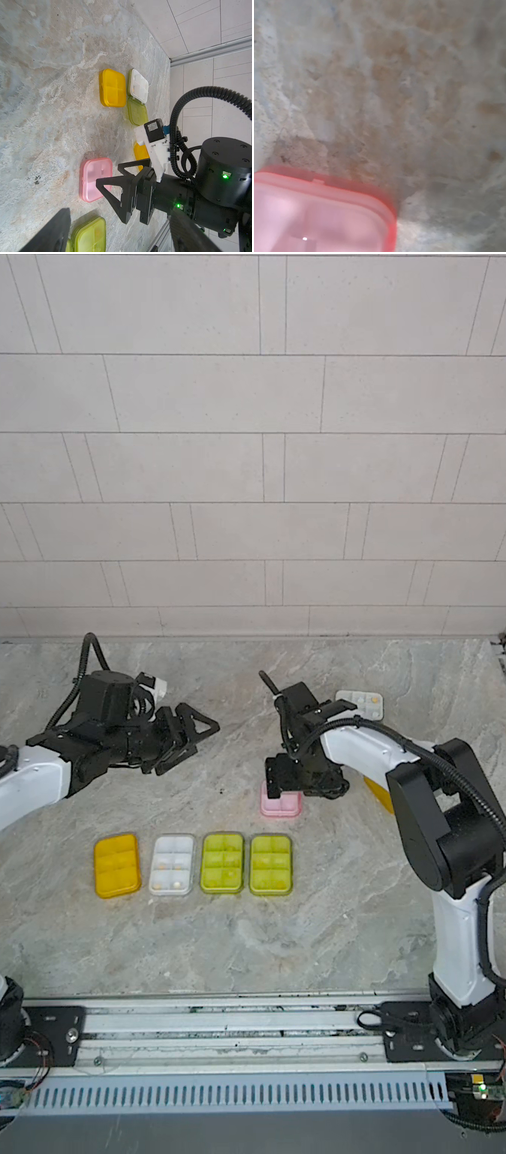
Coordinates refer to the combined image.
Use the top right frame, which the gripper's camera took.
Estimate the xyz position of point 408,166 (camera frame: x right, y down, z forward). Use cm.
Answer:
(1.2, 1.7, 9.8)

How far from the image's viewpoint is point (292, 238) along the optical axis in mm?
97

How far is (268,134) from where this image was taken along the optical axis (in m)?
0.103

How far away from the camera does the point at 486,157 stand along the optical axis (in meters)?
0.094

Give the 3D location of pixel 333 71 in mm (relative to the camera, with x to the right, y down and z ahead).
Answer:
(-20, -21, 94)

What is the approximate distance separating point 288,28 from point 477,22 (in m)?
0.072

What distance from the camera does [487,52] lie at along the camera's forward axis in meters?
0.086

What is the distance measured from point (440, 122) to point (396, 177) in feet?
0.095

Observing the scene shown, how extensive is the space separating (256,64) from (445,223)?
106 millimetres

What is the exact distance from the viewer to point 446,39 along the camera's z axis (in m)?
0.087

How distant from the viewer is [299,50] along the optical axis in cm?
9.3

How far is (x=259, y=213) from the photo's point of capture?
0.097 m

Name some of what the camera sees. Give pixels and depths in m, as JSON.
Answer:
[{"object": "closed pink pillbox", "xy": [312, 238], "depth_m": 0.096}]

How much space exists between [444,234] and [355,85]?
0.074m

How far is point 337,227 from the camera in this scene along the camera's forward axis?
0.094 meters
